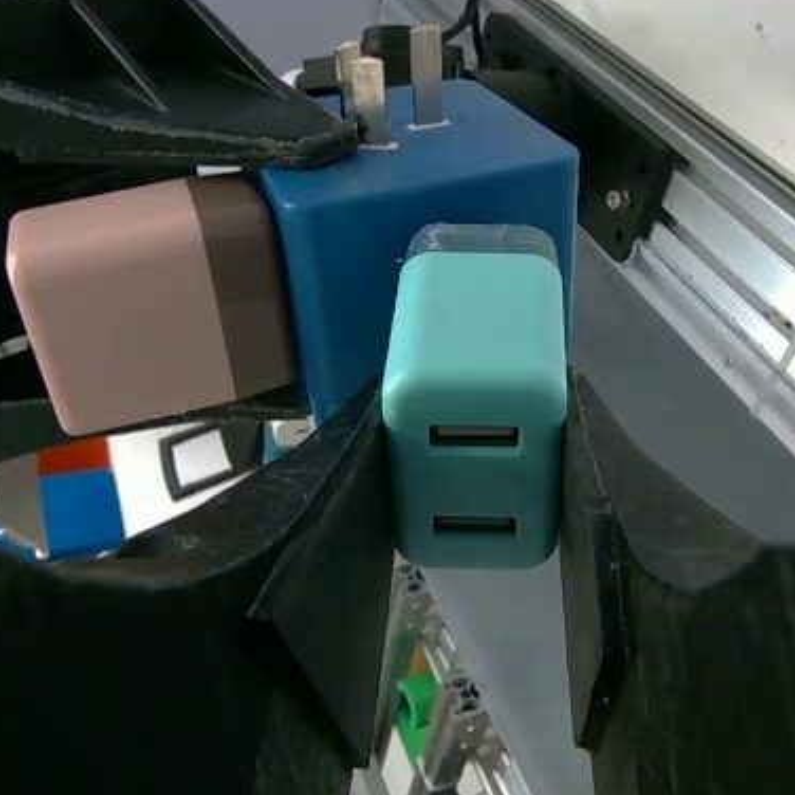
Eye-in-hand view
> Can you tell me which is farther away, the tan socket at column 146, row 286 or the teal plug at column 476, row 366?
the tan socket
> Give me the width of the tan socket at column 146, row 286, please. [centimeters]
approx. 4 cm
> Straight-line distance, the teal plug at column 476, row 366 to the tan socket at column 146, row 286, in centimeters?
approx. 7 cm
